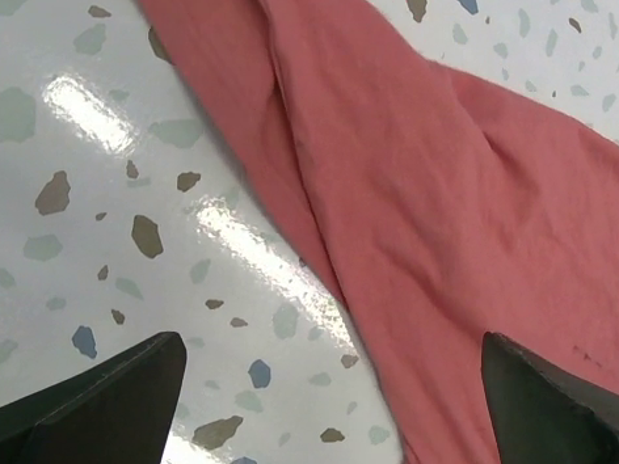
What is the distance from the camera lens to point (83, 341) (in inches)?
9.54

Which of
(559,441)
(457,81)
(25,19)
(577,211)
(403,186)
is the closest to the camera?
(559,441)

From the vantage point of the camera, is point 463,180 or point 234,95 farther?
point 463,180

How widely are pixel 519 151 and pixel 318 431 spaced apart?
0.713 feet

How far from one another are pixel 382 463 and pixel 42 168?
0.24 meters

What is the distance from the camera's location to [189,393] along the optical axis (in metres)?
0.26

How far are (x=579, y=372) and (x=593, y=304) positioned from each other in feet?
0.17

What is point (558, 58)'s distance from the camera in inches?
13.61

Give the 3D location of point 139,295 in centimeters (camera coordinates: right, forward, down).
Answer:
(-8.0, 25.1, 3.1)

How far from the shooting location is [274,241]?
0.901 feet

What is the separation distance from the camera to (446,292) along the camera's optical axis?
0.982 ft

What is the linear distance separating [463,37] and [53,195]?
24.7 centimetres

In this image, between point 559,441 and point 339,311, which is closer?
point 559,441

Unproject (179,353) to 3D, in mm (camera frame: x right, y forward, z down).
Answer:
(-37, 147, 34)

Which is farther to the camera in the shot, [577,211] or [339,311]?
[577,211]

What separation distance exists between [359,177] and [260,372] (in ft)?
0.39

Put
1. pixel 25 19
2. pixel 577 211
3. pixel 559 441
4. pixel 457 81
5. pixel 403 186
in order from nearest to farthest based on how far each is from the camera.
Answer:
pixel 559 441
pixel 25 19
pixel 403 186
pixel 457 81
pixel 577 211

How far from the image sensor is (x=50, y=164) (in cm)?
23.7

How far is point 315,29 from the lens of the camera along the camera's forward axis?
10.63 inches

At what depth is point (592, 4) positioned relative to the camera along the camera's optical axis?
0.36m

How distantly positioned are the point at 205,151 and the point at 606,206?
0.29 meters

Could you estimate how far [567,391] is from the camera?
0.296 ft

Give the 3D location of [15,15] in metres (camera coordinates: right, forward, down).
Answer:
(-0.123, 0.231, -0.091)
